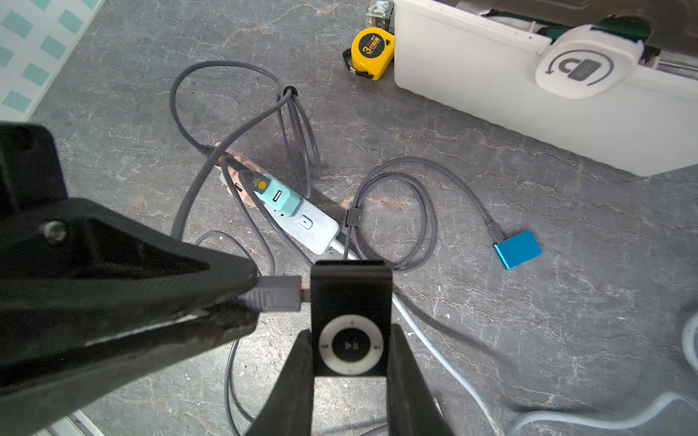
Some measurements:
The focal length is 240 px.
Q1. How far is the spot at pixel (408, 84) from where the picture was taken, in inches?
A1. About 12.4 inches from the camera.

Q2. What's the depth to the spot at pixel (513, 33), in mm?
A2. I'd say 188 millimetres.

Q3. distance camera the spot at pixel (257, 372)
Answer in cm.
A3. It's 30.3 centimetres away.

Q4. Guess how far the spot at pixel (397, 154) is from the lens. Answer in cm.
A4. 32.3 centimetres, roughly.

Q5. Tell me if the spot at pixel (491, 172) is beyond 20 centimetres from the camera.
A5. yes

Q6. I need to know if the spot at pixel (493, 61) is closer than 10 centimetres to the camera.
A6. no

